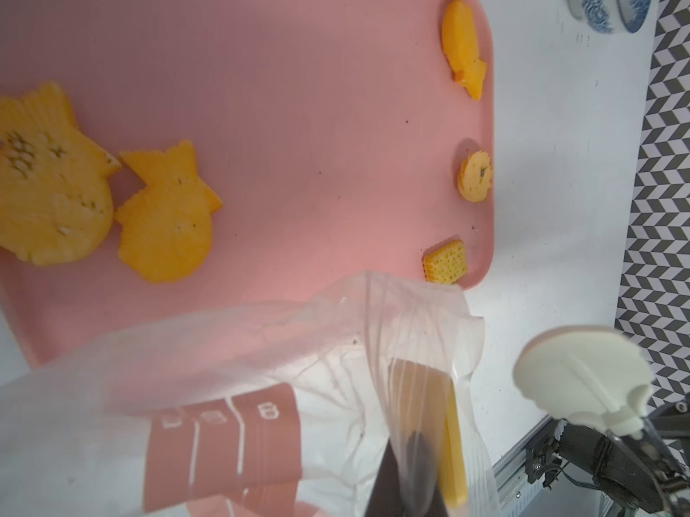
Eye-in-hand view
Check which of the spot at pixel (239, 77) and the spot at pixel (603, 400) is farther from the camera.

The spot at pixel (239, 77).

How far away from the viewer does the spot at pixel (337, 152) sit?

7.9 inches.

What's the distance to the spot at pixel (163, 298) from the camera position?

6.5 inches.

